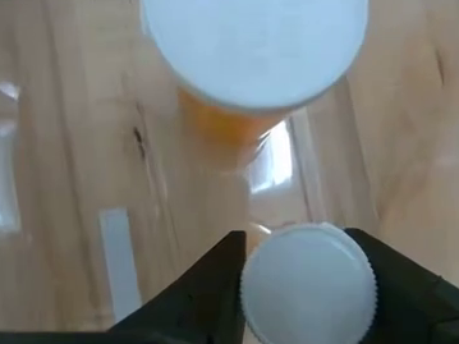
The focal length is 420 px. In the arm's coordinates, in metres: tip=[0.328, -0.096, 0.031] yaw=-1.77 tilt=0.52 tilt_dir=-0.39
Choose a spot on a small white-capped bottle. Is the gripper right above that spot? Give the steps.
Small white-capped bottle: at (306, 290)
Spot straight below the gripper: (281, 245)
Error right in the picture ≈ 0.000 m
Error up in the picture ≈ -0.008 m
Picture right, in the arm's axes = (cos(yaw), sin(yaw)) = (cos(-1.77), sin(-1.77)) = (-0.198, -0.980)
Picture up, in the arm's axes = (-sin(yaw), cos(yaw)) = (0.980, -0.198)
Move = error right × picture right + error up × picture up = 0.000 × (-0.198, -0.980) + (-0.008) × (0.980, -0.198) = (-0.008, 0.002) m
Goal = tip + move = (0.328, -0.096) + (-0.008, 0.002) = (0.320, -0.094) m
Length of the move = √((-0.008)² + 0.002²) = 0.008 m
Lined up (within 0.02 m)? 0.008 < 0.02, so yes
